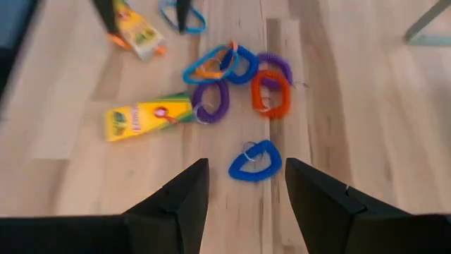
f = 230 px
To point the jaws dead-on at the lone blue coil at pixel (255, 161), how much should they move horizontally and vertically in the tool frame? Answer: The gripper should go 0.6 in right and 2.6 in down.
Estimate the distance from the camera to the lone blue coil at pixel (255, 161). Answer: Its depth is about 9.7 in.
